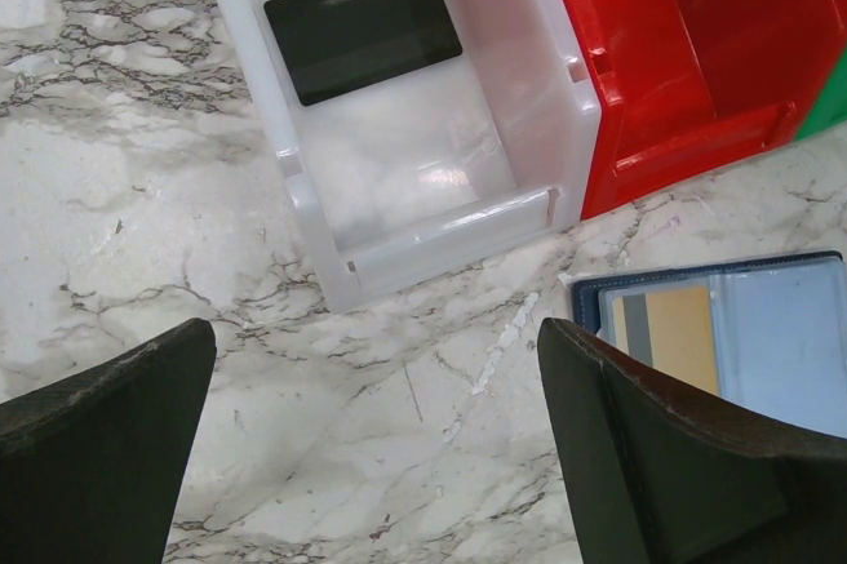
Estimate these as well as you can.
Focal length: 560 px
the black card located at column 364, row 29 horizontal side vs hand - Left.
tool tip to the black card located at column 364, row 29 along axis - 17.8 centimetres.
